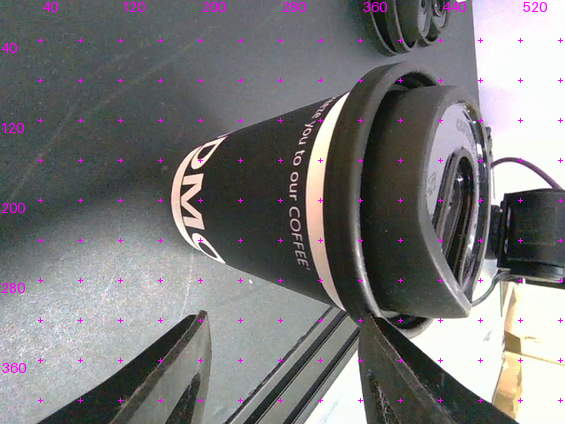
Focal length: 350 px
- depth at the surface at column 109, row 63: 0.14 m
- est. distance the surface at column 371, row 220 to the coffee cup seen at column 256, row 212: 0.04 m
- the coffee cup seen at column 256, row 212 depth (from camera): 0.11 m
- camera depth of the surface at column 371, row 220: 0.09 m
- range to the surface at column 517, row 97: 0.57 m
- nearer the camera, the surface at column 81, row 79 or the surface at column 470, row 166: The surface at column 470, row 166
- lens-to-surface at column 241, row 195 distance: 0.11 m
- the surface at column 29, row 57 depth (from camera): 0.12 m
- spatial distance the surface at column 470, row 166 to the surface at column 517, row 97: 0.59 m
